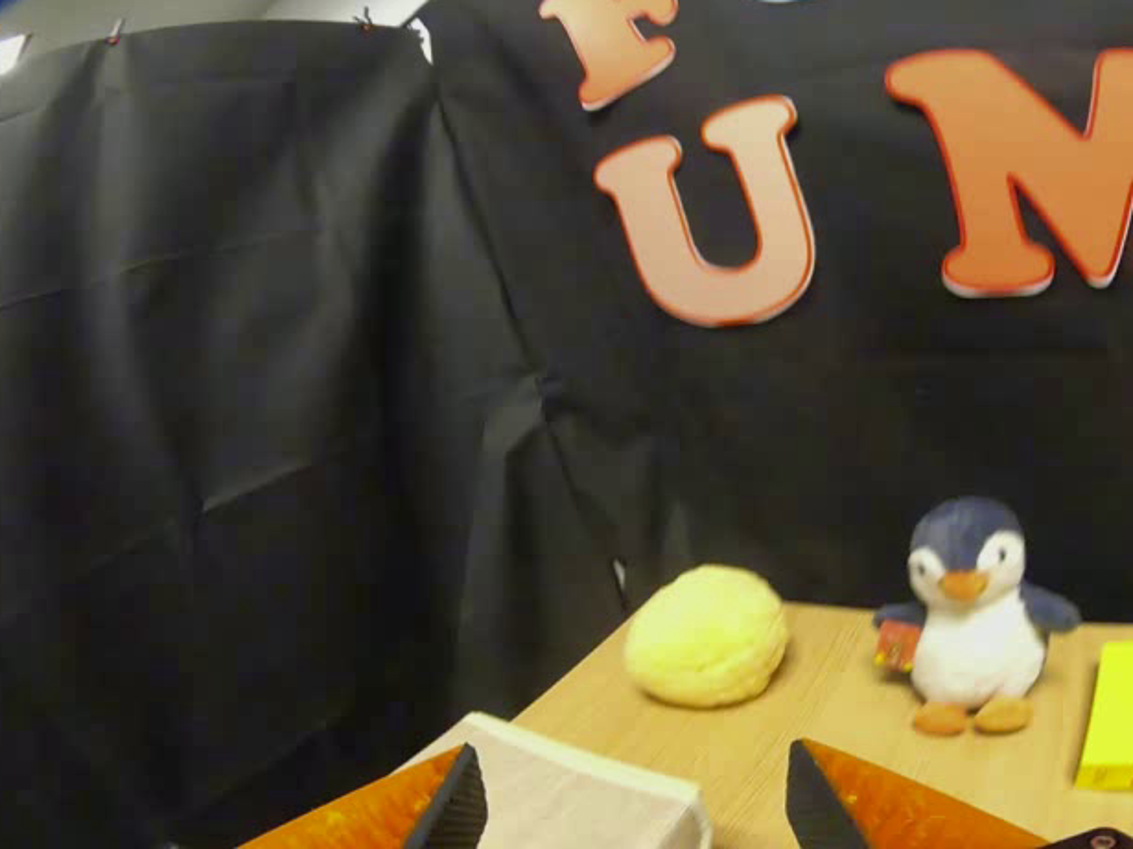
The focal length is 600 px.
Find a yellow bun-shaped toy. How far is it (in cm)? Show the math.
Position in the image: (706, 630)
Endpoints: (627, 637), (787, 637)
Span in the image = 787 - 627 = 160 px
Physical span ≈ 16.6 cm
Distance = focal length · physical span / span in the image = 600 · 16.6 / 160 = 62.2 cm
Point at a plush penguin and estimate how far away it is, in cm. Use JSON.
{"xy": [984, 616], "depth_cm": 46.2}
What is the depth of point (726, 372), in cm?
83.8
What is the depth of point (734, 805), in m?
0.466
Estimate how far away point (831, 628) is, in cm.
66.8
